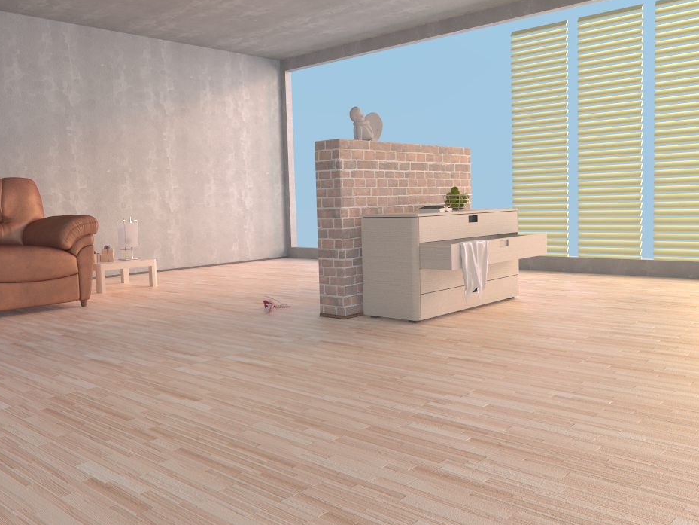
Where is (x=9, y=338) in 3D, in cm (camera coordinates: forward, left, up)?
(364, 187, -42)

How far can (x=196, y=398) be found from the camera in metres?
2.42

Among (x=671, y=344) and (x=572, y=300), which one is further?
(x=572, y=300)

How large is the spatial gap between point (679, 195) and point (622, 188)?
1.50ft

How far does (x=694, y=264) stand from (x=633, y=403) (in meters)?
3.60

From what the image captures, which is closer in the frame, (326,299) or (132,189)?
(326,299)

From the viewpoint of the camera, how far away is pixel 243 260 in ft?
26.2

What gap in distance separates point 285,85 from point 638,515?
7.48 m

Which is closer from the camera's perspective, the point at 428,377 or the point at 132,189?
the point at 428,377

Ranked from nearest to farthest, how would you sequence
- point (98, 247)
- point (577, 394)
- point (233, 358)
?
1. point (577, 394)
2. point (233, 358)
3. point (98, 247)

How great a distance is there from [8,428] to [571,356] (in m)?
2.19

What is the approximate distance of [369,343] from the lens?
327 cm

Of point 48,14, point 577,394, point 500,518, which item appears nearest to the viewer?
point 500,518

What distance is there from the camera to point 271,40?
725 cm

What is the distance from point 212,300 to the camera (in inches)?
191

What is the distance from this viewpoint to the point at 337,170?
388 cm

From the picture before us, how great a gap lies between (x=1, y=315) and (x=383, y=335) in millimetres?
2720

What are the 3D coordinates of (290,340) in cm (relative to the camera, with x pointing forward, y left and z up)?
(340, 30, -39)

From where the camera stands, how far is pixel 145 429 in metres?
2.09

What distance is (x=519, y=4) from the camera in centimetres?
611

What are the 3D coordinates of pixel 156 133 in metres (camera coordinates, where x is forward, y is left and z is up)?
(7.06, 2.06, 1.37)

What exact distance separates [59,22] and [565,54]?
4.68m

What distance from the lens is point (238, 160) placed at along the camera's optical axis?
7.89 meters
